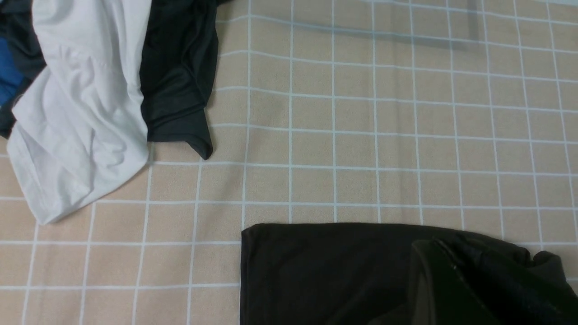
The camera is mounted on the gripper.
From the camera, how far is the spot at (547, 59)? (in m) It's about 0.509 meters away.
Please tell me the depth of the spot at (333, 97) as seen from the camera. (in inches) About 17.7 inches from the camera.
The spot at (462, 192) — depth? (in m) Somewhere near 0.455 meters.
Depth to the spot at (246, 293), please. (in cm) About 38.9 centimeters.
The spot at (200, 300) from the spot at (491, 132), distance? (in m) My estimate is 0.371 meters.
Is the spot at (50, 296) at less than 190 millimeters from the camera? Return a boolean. false
